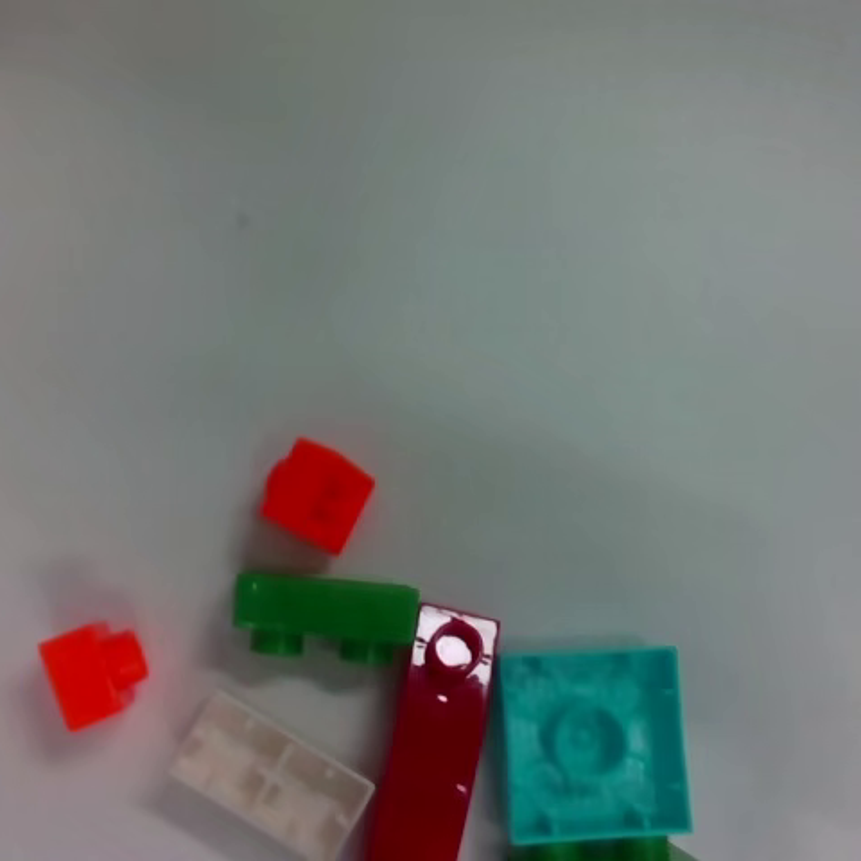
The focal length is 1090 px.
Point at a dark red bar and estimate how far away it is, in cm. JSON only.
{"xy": [434, 747], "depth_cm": 18.9}
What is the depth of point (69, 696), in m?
0.181
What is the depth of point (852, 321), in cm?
21.5
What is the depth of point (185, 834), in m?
0.193
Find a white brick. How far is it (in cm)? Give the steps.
Pixel: (268, 775)
Endpoints: (187, 728), (352, 830)
Apparent size = sqrt((352 - 187)^2 + (830 - 728)^2) = 194 px
True size: about 3.5 cm
Distance from the camera = focal length * true size / apparent size = 1090 * 3.5 / 194 = 19.7 cm
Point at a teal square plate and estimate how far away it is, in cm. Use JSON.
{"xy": [592, 741], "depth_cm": 19.2}
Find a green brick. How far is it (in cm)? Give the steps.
Pixel: (325, 614)
Endpoints: (233, 609), (415, 627)
Apparent size = sqrt((415 - 233)^2 + (627 - 609)^2) = 183 px
True size: about 3.1 cm
Distance from the camera = focal length * true size / apparent size = 1090 * 3.1 / 183 = 18.5 cm
